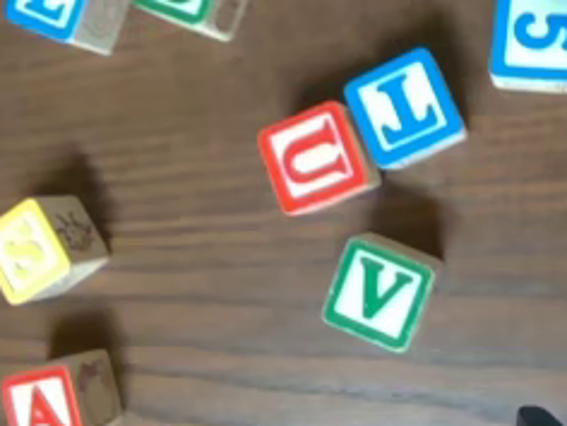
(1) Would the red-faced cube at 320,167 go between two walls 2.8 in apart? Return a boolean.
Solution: true
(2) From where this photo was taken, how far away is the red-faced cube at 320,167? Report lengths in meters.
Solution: approximately 0.257 m
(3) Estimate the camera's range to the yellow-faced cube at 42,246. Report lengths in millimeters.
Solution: approximately 283 mm
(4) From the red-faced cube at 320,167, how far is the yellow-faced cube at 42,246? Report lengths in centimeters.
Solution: approximately 10.8 cm
